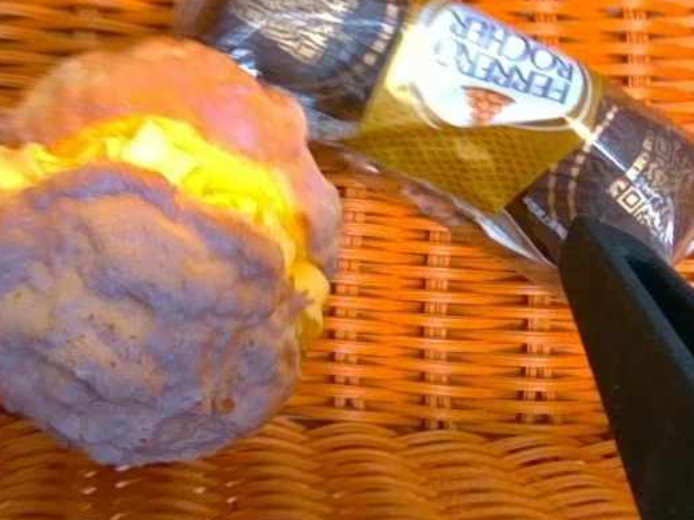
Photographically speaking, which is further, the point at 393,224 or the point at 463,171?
the point at 393,224

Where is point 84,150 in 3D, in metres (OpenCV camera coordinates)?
(-0.048, -0.020, 0.153)

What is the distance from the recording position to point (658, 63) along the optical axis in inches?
9.27

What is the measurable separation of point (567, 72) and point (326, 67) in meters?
0.05

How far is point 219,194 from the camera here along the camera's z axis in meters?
0.16

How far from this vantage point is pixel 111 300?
146 millimetres

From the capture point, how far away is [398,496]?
0.608 ft

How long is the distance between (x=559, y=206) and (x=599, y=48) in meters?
0.06

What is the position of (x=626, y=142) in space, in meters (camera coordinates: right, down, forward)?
(0.057, -0.025, 0.198)

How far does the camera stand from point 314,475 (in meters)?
0.19

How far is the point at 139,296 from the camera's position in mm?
147

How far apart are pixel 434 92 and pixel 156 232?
73 millimetres

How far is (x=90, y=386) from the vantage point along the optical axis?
0.15m

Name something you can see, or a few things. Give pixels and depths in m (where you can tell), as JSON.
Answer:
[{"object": "clear-wrapped snack", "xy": [467, 86]}, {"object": "round bun", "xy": [142, 266], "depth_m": 0.145}]

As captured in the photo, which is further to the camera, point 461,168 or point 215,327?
point 461,168

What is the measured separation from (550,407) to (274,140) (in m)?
0.10

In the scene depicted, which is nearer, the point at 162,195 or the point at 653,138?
the point at 162,195

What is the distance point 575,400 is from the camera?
22.9cm
